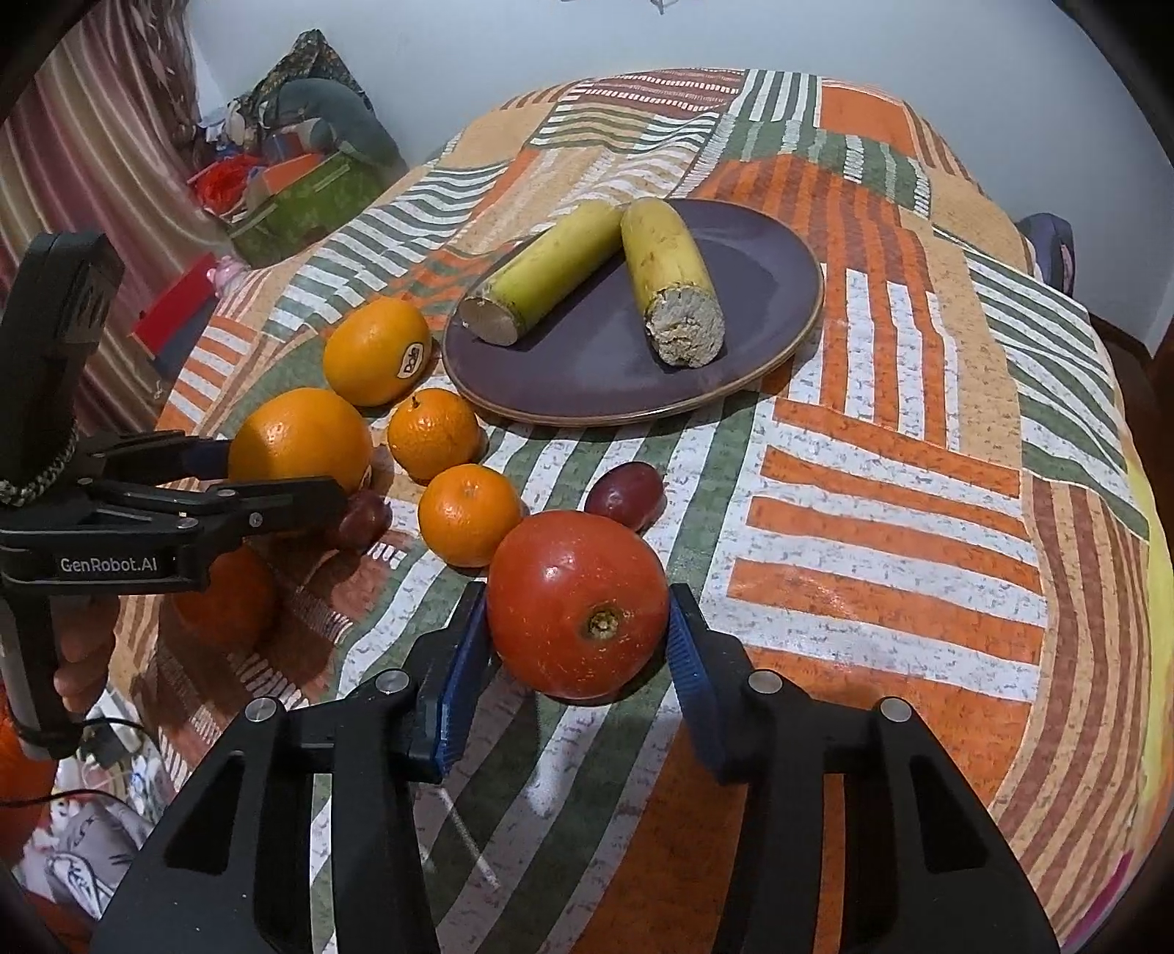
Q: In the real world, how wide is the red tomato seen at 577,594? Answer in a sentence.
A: The red tomato seen at 577,594 measures 4.3 centimetres across.
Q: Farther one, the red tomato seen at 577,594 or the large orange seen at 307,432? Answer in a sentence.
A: In terms of distance to the camera, between the red tomato seen at 577,594 and the large orange seen at 307,432 the larger belongs to the large orange.
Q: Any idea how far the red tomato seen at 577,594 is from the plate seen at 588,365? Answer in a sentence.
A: Taking depth into account, the red tomato seen at 577,594 and the plate seen at 588,365 are 12.6 centimetres apart.
